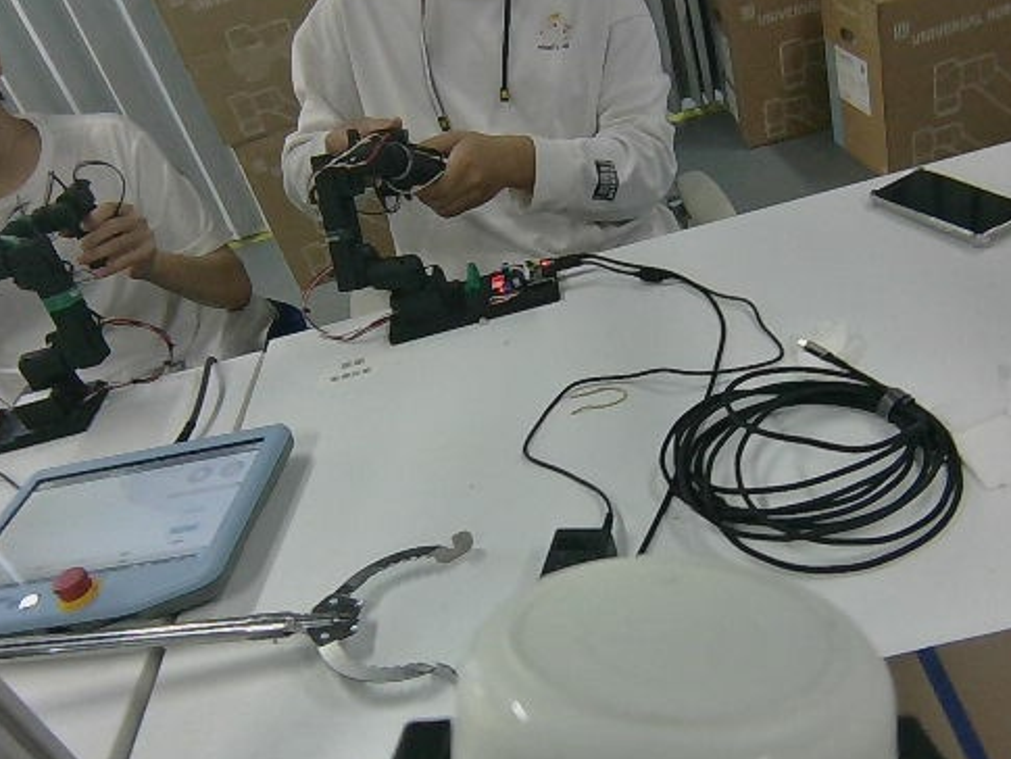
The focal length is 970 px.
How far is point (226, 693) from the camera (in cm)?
72.7
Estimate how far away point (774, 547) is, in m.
0.707
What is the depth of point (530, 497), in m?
0.818
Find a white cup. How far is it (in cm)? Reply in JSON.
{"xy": [672, 718], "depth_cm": 11.2}
